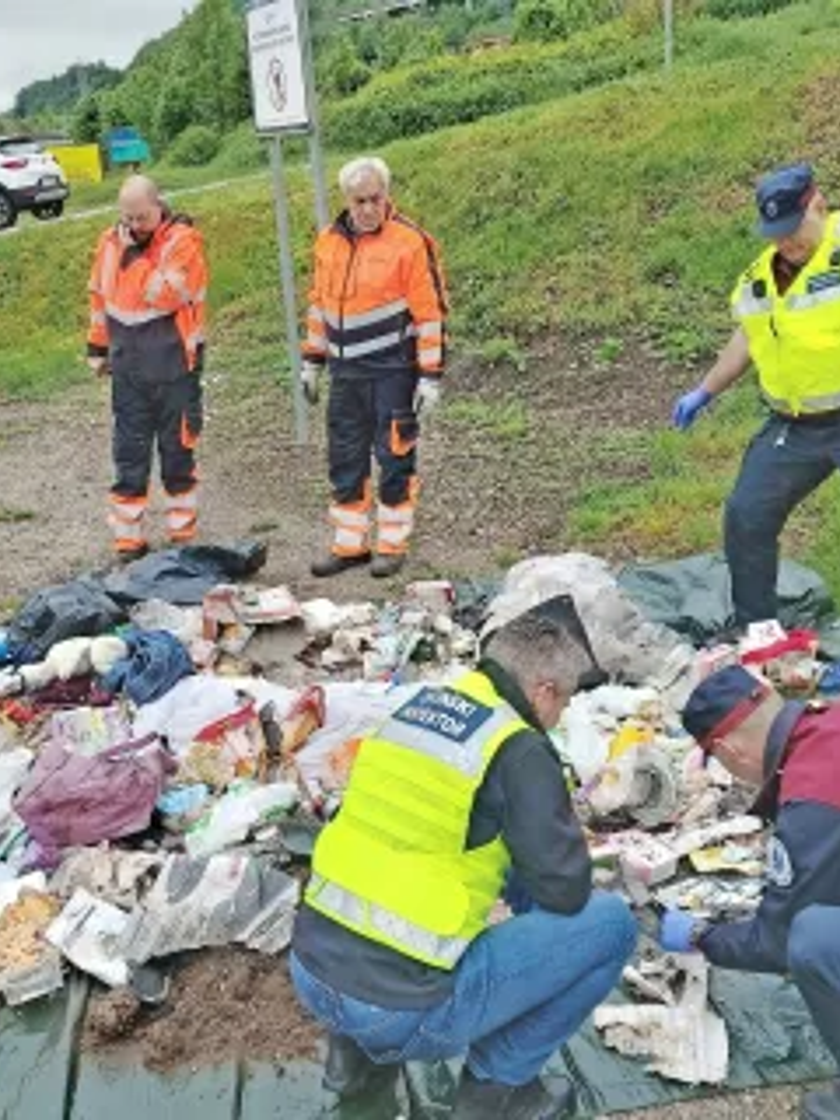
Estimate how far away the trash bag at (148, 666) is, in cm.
484.8
